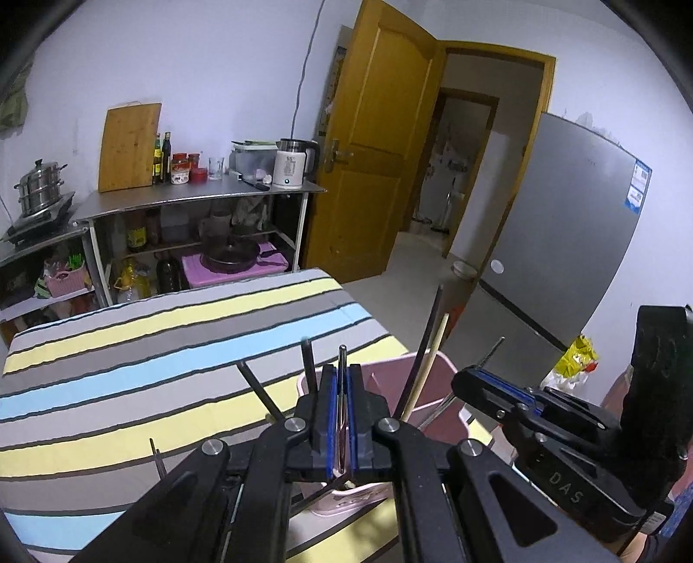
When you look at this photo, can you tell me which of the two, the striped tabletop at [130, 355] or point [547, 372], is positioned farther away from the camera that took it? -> point [547, 372]
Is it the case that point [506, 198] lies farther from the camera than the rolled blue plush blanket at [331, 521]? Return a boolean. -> not visible
